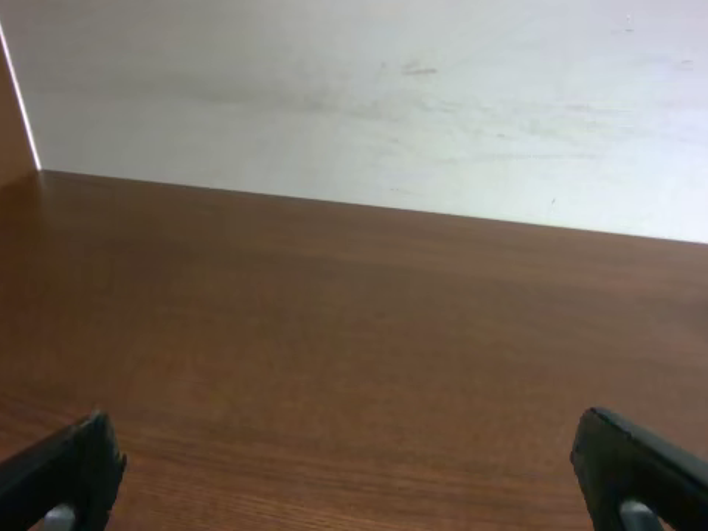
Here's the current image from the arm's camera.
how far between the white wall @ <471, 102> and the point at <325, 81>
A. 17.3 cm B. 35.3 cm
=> A.
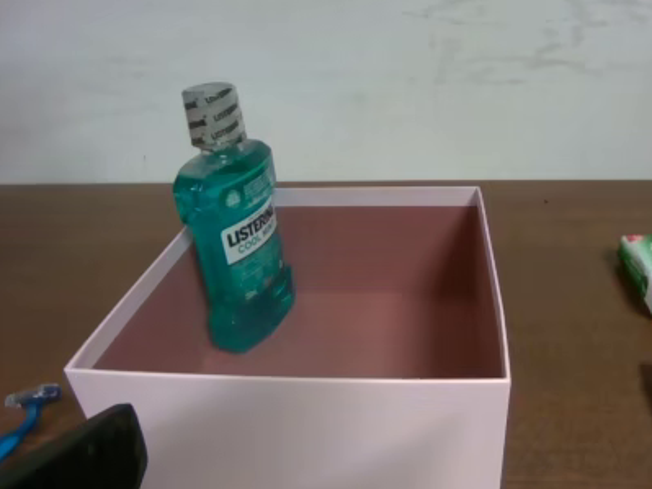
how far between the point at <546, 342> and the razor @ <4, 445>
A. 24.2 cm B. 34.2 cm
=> B.
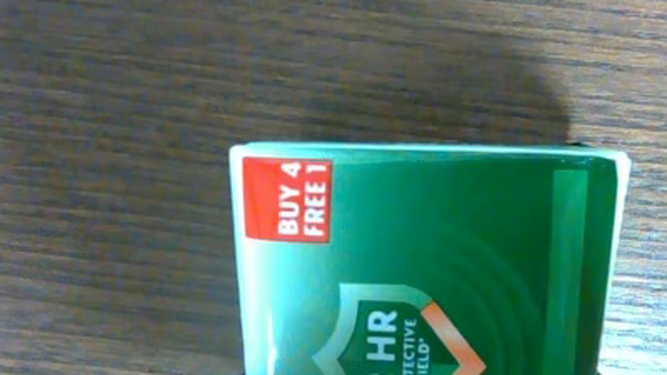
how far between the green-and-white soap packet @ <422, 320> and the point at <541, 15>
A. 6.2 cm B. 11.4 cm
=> A.
